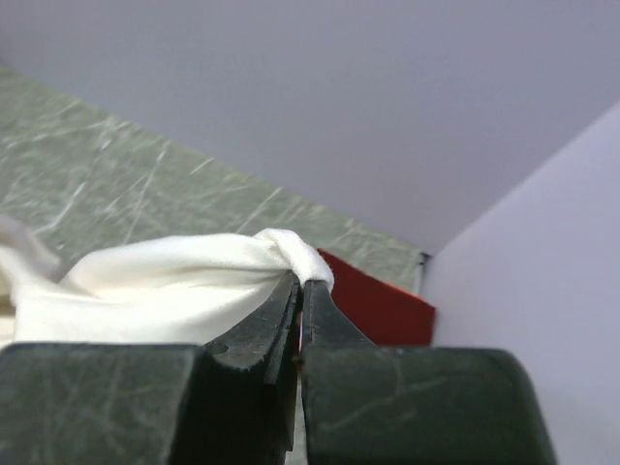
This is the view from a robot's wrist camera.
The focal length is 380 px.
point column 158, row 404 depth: 3.1 centimetres
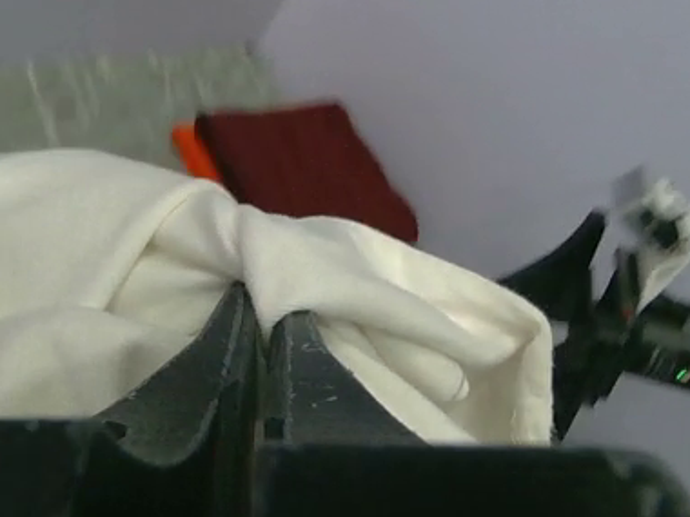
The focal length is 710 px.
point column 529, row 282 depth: 54.5 centimetres
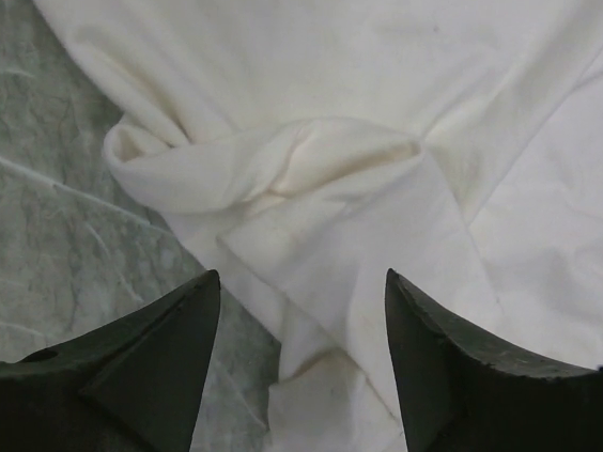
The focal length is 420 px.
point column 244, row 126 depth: 18.7 centimetres
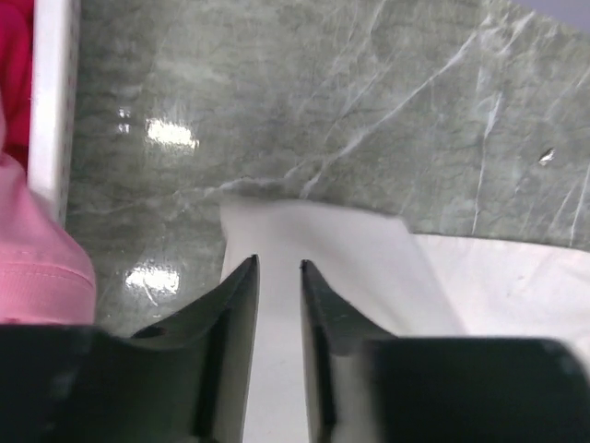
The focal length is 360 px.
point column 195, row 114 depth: 22.0 centimetres
